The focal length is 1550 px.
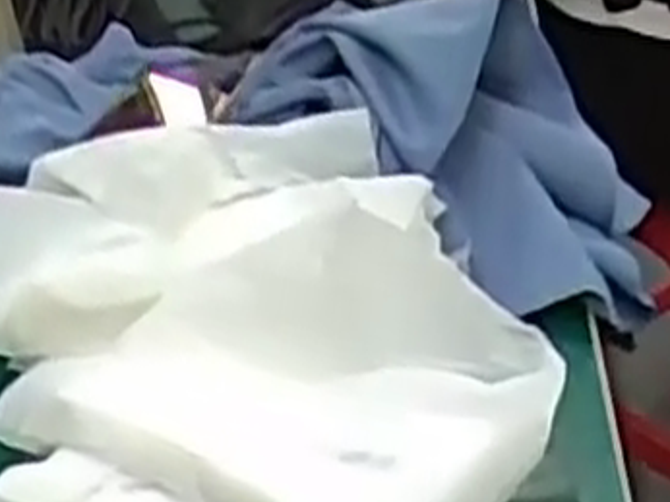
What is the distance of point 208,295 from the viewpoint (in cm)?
61.1

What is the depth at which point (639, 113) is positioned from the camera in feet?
4.172

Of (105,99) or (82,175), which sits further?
(105,99)

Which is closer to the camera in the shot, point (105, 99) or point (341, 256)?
point (341, 256)

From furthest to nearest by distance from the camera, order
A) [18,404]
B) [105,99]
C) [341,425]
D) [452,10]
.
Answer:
1. [105,99]
2. [452,10]
3. [18,404]
4. [341,425]

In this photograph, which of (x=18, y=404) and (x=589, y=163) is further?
(x=589, y=163)

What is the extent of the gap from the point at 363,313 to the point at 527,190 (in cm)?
19.2

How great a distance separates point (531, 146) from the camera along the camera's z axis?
2.502ft

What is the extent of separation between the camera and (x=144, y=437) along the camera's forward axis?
1.932 ft

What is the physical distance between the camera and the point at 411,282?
58.1cm

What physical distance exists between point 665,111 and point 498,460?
0.796m

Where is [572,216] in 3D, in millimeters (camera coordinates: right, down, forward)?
(117, -18, 764)

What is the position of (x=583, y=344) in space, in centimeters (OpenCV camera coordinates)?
(11.5, 4.3, 71.2)

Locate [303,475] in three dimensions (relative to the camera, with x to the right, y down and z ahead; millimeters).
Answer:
(-12, 81, 559)

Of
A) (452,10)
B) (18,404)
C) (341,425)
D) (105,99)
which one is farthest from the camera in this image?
(105,99)

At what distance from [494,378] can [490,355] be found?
0.036 feet

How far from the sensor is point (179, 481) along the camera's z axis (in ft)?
1.916

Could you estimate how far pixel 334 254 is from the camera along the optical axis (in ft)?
1.925

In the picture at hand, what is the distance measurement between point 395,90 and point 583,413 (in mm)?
183

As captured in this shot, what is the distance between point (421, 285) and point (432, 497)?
0.281 ft

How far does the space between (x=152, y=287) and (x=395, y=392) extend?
126 millimetres

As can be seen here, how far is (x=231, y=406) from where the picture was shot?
580mm

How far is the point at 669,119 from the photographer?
1.294 m
